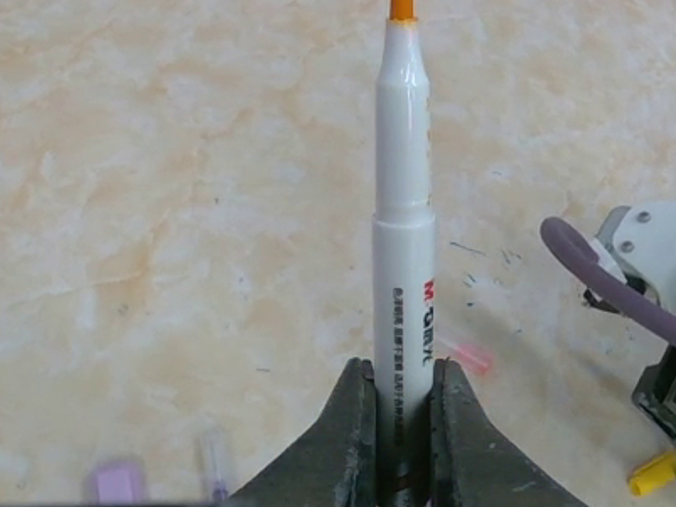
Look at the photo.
closer to camera (the surface at [351, 211] vs the surface at [329, 467]) ... the surface at [329, 467]
the surface at [671, 19] vs the surface at [582, 337] closest ... the surface at [582, 337]
the surface at [204, 191] z distance from camera ... 45.3 centimetres
distance the surface at [166, 373] to the surface at [196, 265] ... 6.7 centimetres
distance from the surface at [329, 467] to the surface at [351, 211] ... 37.6 centimetres
lens-to-surface at [166, 373] distance ... 39.7 centimetres
